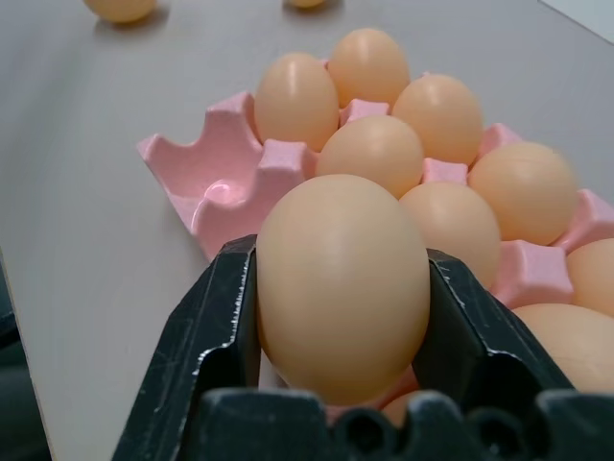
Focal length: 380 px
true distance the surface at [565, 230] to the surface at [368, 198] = 11 cm.
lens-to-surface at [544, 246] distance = 13 cm.
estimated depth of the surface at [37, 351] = 15 cm.
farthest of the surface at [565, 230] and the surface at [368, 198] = The surface at [565, 230].
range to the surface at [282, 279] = 7 cm.
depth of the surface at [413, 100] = 16 cm.
